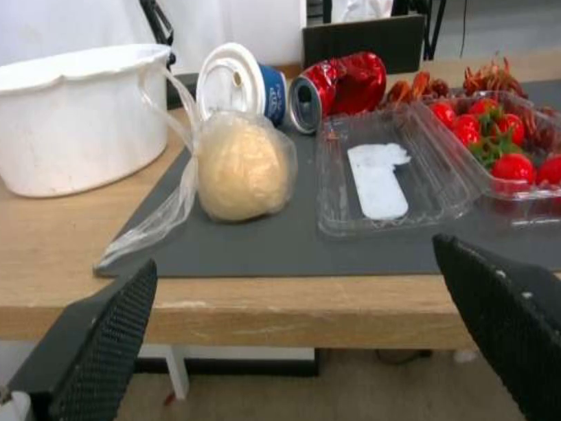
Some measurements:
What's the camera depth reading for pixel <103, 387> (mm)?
I'd estimate 82 millimeters.
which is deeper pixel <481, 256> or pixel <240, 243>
Pixel <240, 243> is deeper.
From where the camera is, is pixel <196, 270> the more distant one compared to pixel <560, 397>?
yes
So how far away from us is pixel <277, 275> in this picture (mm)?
About 219 millimeters.
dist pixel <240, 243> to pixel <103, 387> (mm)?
I'd say 168 millimeters.
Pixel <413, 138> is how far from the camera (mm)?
Roughly 347 millimeters from the viewpoint.
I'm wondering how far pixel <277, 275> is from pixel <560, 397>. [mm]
About 159 millimeters, straight-line.
